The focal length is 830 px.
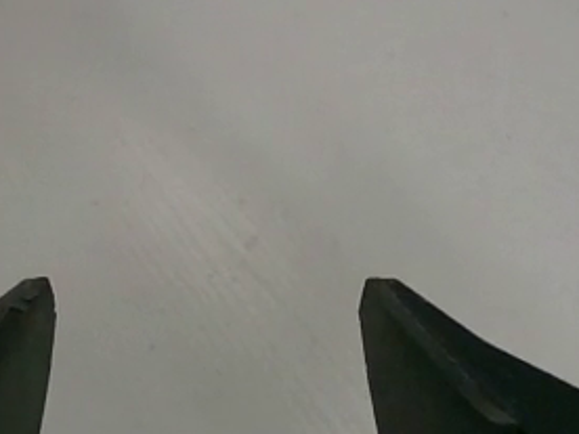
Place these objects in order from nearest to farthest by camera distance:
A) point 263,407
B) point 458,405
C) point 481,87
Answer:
point 458,405, point 263,407, point 481,87

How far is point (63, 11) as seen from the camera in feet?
1.42

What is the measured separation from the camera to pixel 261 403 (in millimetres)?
356

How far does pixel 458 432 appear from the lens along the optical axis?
9.6 cm

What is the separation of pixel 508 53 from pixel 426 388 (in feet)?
1.12

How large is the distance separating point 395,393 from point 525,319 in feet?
0.85

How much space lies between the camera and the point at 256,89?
1.356 ft

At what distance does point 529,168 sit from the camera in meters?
0.40

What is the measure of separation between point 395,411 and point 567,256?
0.28m

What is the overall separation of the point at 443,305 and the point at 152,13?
0.21m

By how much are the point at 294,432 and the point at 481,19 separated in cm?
22.8

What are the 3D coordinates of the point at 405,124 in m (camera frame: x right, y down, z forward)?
(0.056, -0.045, 0.406)

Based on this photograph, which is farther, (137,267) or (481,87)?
(481,87)

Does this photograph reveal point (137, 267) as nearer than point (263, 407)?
No

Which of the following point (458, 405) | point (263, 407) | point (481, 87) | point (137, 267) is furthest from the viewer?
point (481, 87)

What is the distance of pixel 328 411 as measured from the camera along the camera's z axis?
0.35m

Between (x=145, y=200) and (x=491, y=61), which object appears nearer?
(x=145, y=200)

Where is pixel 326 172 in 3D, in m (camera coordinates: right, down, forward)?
(0.017, -0.021, 0.396)

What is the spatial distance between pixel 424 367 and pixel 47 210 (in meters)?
0.31

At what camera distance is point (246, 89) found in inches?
16.27

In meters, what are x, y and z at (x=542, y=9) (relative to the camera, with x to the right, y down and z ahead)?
(0.130, -0.107, 0.431)

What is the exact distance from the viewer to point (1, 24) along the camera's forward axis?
428mm

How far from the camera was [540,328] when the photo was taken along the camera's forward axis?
369mm
